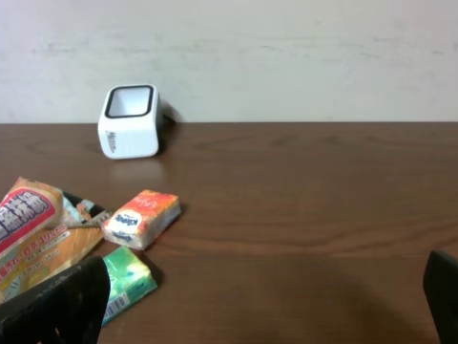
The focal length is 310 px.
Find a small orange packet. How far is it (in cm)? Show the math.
Pixel: (141, 219)
Edge pixels: (117, 243), (167, 193)
Span in the image = sqrt((167 - 117)^2 + (243 - 193)^2) = 71 px
Real span ≈ 7.3 cm
Depth = focal length * real span / span in the image = 310 * 7.3 / 71 = 31.9 cm
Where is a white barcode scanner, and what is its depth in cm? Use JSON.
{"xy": [132, 121], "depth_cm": 46.6}
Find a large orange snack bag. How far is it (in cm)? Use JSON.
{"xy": [16, 240], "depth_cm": 25.7}
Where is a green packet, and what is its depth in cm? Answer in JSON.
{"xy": [126, 278], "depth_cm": 26.4}
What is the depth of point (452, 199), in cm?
37.8
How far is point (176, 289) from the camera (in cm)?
28.1
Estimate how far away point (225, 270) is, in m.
0.297
